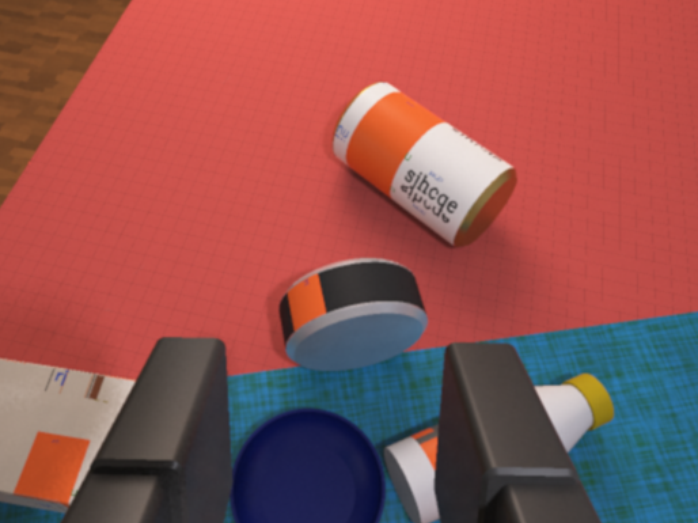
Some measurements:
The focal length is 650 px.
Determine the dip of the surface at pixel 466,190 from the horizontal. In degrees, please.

32 degrees

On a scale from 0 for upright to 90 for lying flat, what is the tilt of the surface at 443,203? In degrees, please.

31 degrees

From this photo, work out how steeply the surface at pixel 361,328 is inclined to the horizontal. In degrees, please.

90 degrees

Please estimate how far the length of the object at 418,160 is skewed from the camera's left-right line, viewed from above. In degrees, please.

43 degrees

